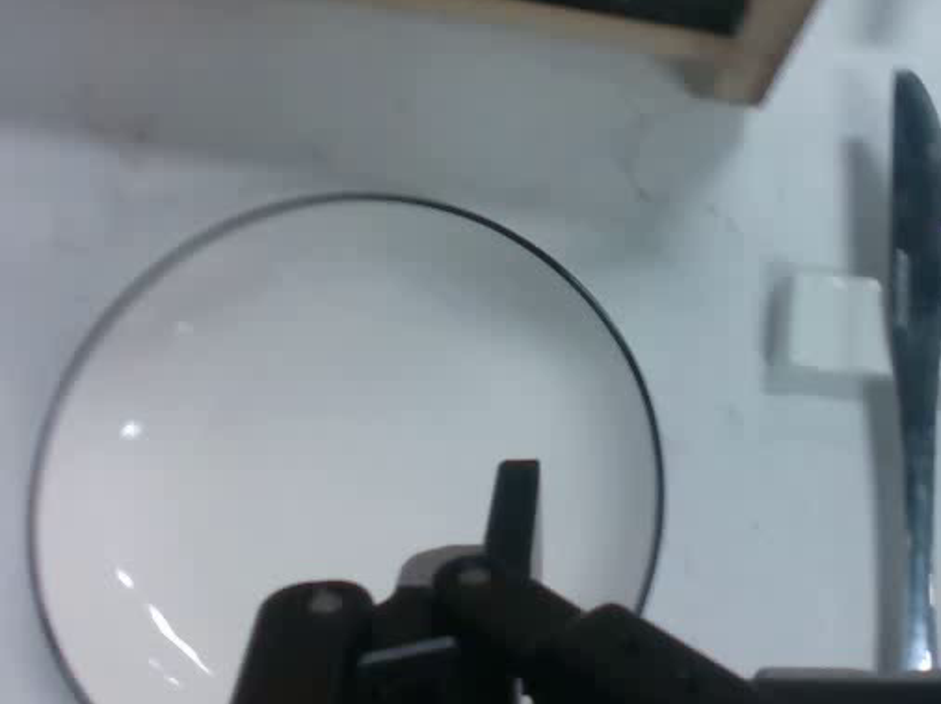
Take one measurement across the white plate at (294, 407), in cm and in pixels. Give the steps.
Actual size: about 17.5 cm
Opposite edges: (33, 536), (628, 352)
Size in the image = sqrt((628 - 33)^2 + (536 - 352)^2) = 623 px
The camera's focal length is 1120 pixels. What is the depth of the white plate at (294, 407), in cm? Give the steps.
Distance from the camera = focal length * actual size / size in the image = 1120 * 17.5 / 623 = 31.5 cm
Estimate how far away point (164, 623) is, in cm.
32.9
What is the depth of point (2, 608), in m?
0.334
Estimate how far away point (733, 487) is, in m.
0.347
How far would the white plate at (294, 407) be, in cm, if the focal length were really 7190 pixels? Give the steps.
Distance from the camera = focal length * actual size / size in the image = 7190 * 17.5 / 623 = 202.0 cm
